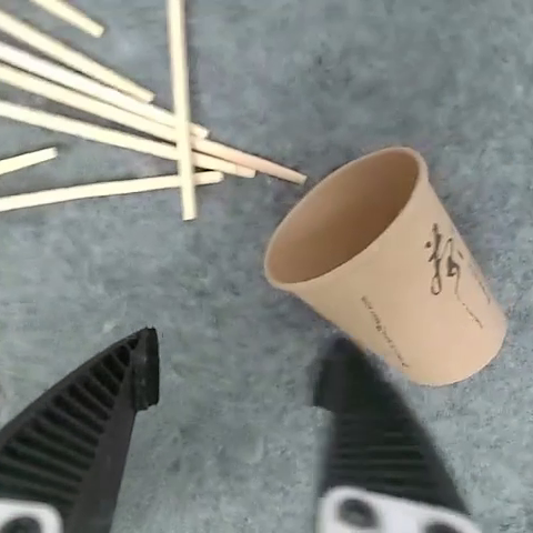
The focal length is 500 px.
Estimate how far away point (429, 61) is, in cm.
23.4
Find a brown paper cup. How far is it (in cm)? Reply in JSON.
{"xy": [370, 249], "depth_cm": 17.3}
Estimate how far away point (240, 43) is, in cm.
22.5
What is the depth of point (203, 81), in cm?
22.6
